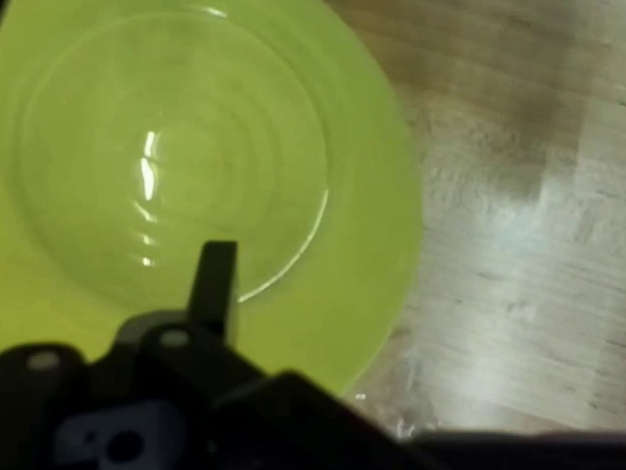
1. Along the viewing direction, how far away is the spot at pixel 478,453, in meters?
0.093 meters
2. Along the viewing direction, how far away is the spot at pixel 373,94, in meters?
0.183 meters
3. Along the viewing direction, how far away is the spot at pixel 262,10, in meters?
0.178 meters
